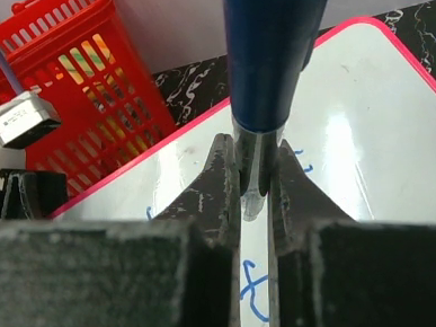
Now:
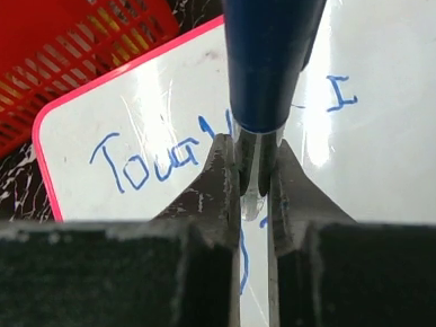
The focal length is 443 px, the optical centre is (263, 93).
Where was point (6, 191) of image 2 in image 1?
hidden
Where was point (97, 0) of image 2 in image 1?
[106, 109]
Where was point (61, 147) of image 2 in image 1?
hidden
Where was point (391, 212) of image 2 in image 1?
hidden
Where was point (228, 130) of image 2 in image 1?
hidden
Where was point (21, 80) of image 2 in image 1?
hidden
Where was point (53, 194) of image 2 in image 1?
hidden
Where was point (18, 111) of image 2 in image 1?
hidden
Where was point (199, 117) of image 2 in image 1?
hidden
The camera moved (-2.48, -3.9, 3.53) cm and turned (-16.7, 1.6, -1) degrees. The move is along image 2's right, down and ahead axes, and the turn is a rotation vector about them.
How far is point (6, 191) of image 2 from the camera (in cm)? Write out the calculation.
Same point in image 1: hidden, so can't triangulate
Depth by eye ≈ 56.8 cm
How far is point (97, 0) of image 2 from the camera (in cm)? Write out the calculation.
Same point in image 1: (106, 109)
Lens distortion: small
With the camera's turn undone = (106, 109) rotated by (16.7, -1.6, 1) degrees = (87, -26)
Disparity in y = -26 − 0 = -26 px
Pixels from centre = -26 − 93 = -119 px
Depth = (focal length × move down − pixels from centre × move ahead) / disparity = (443 × (-3.9) − (-119) × 3.53) / (-26) = (-1727.7 − (-420.07)) / (-26) = -1307.63 / (-26) = 50.3 cm
